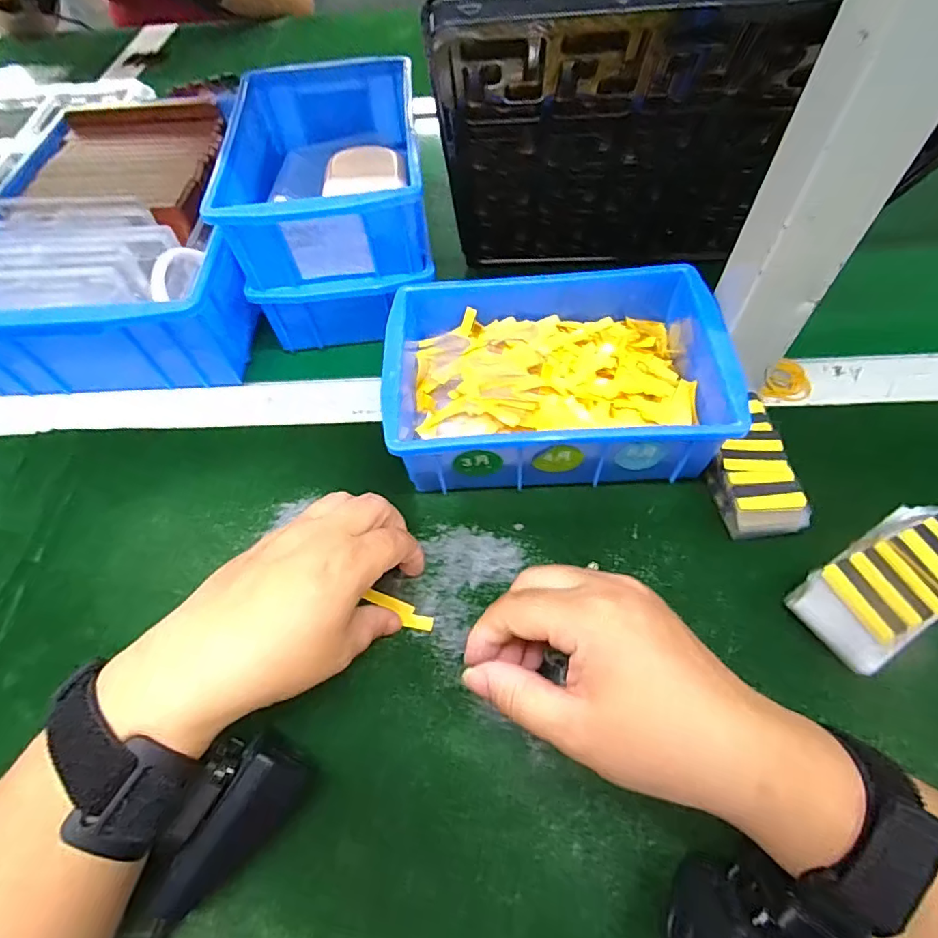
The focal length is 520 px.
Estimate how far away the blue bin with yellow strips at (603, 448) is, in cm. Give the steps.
Edges: (379, 399), (744, 372)
Physical size ≈ 23.6 cm
Size in the image = sqrt((744 - 379)^2 + (399 - 372)^2) = 366 px
Depth = focal length * physical size / size in the image = 520 * 23.6 / 366 = 33.5 cm
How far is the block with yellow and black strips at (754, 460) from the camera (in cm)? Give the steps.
Edges: (751, 394), (807, 527)
Physical size ≈ 8.7 cm
Size in the image = sqrt((807 - 751)^2 + (527 - 394)^2) = 144 px
Depth = focal length * physical size / size in the image = 520 * 8.7 / 144 = 31.4 cm
